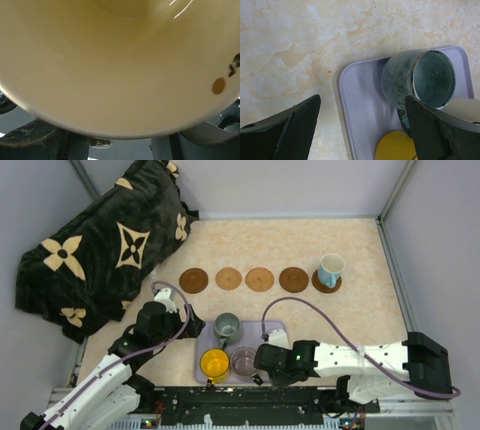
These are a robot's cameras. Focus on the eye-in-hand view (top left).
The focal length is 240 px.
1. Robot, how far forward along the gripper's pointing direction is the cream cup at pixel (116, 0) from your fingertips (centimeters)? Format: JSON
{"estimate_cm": 3.0}
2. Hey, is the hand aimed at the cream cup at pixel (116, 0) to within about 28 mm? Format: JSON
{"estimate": false}
